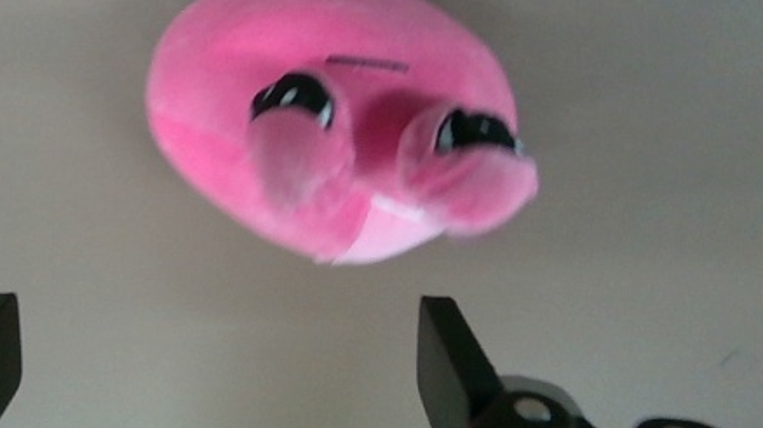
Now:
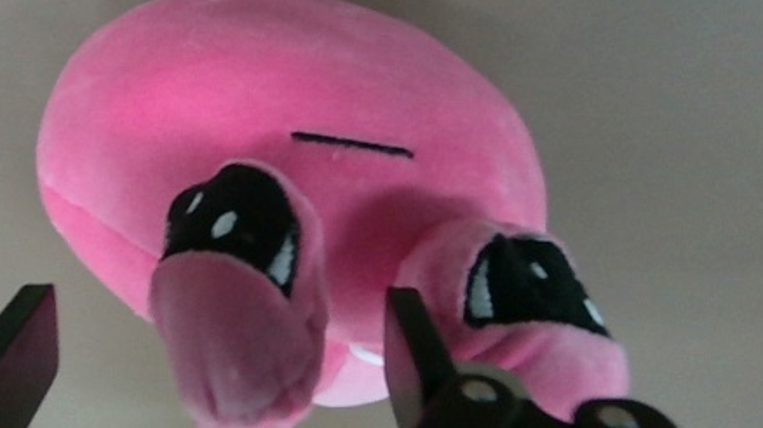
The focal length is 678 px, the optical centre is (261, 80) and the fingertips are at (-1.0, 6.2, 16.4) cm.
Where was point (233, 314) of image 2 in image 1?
[296, 137]
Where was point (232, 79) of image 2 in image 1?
[286, 26]
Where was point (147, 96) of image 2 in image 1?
[227, 42]
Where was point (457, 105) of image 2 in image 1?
[438, 39]
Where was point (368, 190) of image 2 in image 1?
[377, 90]
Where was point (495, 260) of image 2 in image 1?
[456, 118]
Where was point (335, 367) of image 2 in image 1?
[362, 215]
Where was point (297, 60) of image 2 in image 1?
[328, 12]
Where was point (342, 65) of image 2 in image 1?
[359, 14]
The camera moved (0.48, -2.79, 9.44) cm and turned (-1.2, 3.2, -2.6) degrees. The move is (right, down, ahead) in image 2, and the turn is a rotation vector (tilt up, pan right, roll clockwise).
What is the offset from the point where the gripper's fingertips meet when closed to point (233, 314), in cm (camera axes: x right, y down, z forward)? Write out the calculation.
In image 1: (296, 137)
Lens distortion: small
Corrected for the turn = (296, 137) rotated by (1.2, -3.2, 2.6) degrees = (256, 123)
Parallax in y = 123 - 314 = -191 px
Pixels from centre = 123 - 80 = 43 px
Depth = (focal length * move down - pixels from centre * move ahead) / parallax = (678 * (-2.79) - 43 * 9.44) / (-191) = (-1891.62 - 405.92) / (-191) = -2297.54 / (-191) = 12.0 cm
Right of the camera = (x - centre x) * depth / focal length = (233 - 261) * 12.0 / 678 = -0.5 cm
Down from the camera = (y - centre y) * depth / focal length = (314 - 80) * 12.0 / 678 = 4.1 cm
From the fingertips = (right, down, depth) - fingertips = (-0.5, 4.1, 12.0) - (-1.0, 6.2, 16.4) = (0.5, -2.1, -4.4) cm
Between the fingers? no
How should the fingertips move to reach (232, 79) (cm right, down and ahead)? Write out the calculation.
In image 1: (286, 26)
Lens distortion: small
Corrected for the turn = (286, 26) rotated by (1.2, -3.2, 2.6) degrees = (251, 12)
Parallax in y = 12 - 79 = -67 px
Pixels from centre = 12 - 80 = -68 px
Depth = (focal length * move down - pixels from centre * move ahead) / parallax = (678 * (-2.79) - (-68) * 9.44) / (-67) = (-1891.62 - (-641.92)) / (-67) = -1249.7 / (-67) = 18.7 cm
Right of the camera = (x - centre x) * depth / focal length = (232 - 261) * 18.7 / 678 = -0.8 cm
Down from the camera = (y - centre y) * depth / focal length = (79 - 80) * 18.7 / 678 = 0.0 cm
From the fingertips = (right, down, depth) - fingertips = (-0.8, 0.0, 18.7) - (-1.0, 6.2, 16.4) = (0.2, -6.2, 2.3) cm
Between the fingers? no
